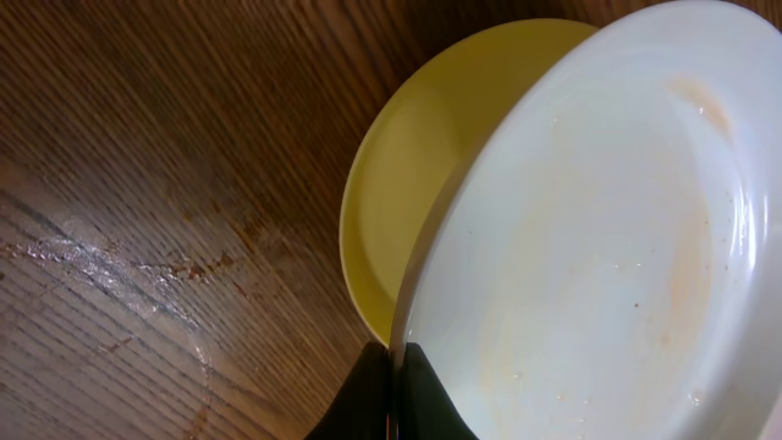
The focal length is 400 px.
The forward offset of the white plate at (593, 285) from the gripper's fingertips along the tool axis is 1.6 cm.
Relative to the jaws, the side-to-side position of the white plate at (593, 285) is 5.4 cm right.
